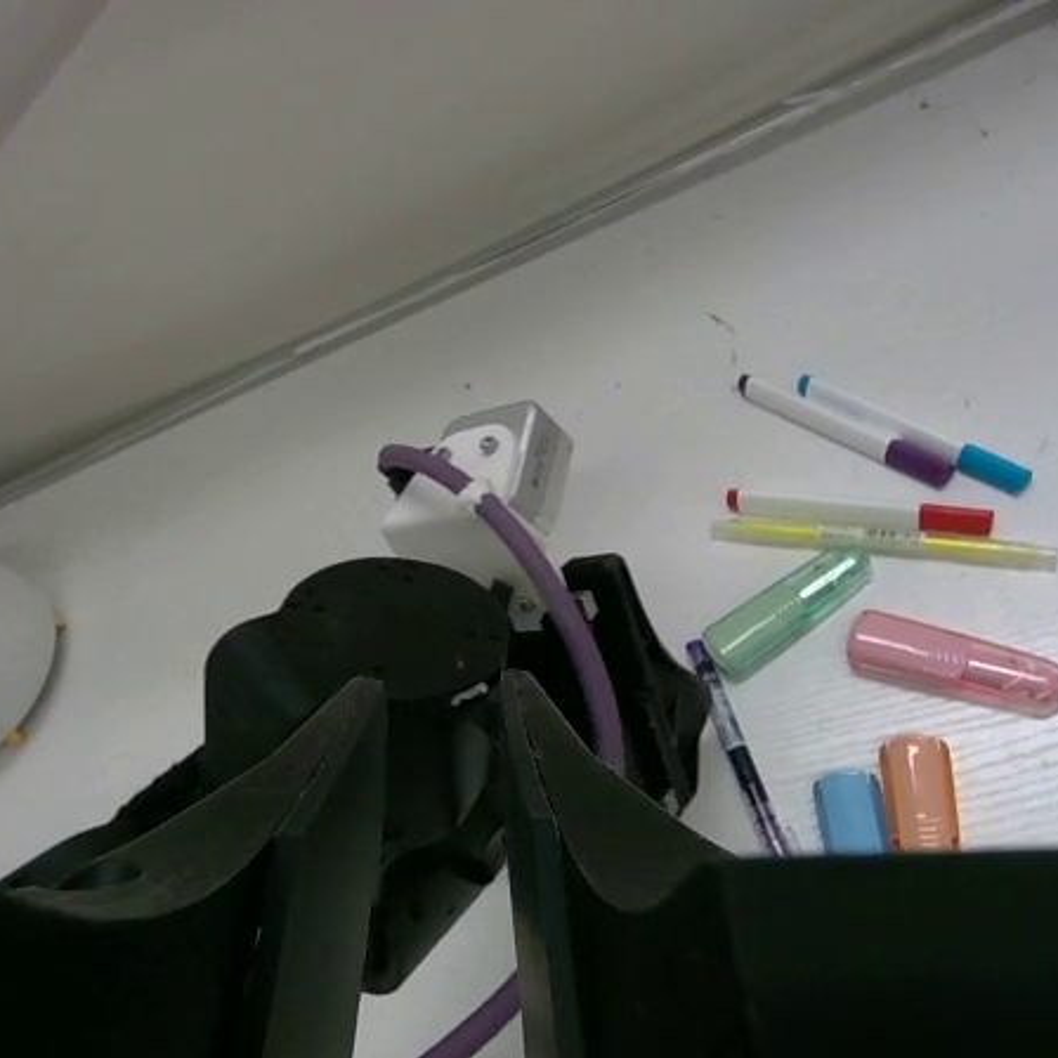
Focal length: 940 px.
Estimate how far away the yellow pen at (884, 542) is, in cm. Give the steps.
Real size ≈ 15.1 cm
Endpoints: (714, 526), (1055, 558)
Size in the image = √((1055 - 714)² + (558 - 526)²) = 342 px
Distance = focal length · real size / size in the image = 940 · 15.1 / 342 = 41.5 cm
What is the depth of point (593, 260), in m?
0.614
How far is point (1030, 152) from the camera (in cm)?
49.9
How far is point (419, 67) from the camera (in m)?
0.557
